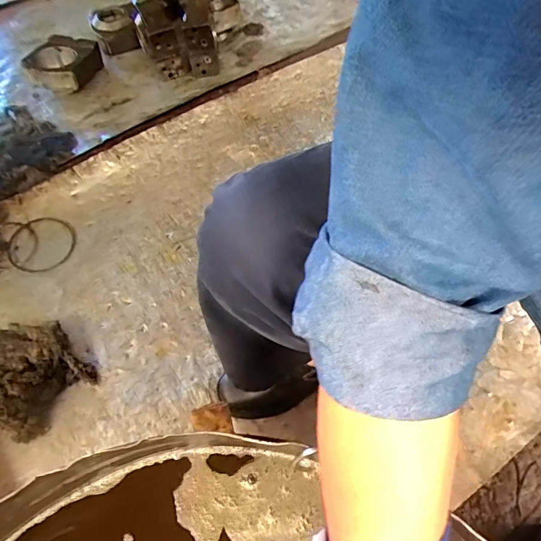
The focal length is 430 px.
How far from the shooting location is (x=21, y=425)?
701 mm

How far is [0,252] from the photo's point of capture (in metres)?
0.913

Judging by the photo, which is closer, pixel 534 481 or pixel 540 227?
pixel 540 227

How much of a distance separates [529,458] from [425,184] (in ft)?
2.129

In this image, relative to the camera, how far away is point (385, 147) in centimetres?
18.6

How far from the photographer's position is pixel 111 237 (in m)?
0.902

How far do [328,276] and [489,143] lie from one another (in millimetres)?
93

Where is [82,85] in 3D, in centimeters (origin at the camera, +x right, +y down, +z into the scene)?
(-47.9, -47.0, 110.5)

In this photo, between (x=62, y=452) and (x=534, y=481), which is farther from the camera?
(x=62, y=452)

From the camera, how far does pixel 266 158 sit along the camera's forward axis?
934 mm

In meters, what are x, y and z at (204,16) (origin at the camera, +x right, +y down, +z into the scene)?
(-0.164, -0.631, 1.079)

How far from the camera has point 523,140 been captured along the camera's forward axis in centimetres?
13.6

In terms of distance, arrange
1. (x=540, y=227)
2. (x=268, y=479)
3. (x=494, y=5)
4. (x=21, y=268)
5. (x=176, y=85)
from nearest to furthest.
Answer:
(x=494, y=5), (x=540, y=227), (x=268, y=479), (x=21, y=268), (x=176, y=85)

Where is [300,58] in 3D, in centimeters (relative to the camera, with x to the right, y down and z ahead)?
(7.0, -50.1, 102.7)

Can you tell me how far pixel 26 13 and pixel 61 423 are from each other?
4.198 ft

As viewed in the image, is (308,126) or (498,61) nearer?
(498,61)

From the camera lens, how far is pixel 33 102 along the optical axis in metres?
1.138

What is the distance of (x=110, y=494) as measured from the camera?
1.333 feet

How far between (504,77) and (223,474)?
0.390m

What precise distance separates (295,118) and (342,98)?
832 millimetres

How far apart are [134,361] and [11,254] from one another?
0.386 m

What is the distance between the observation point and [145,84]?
1.074m

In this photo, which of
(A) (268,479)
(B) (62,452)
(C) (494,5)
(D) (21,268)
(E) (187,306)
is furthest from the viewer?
(D) (21,268)
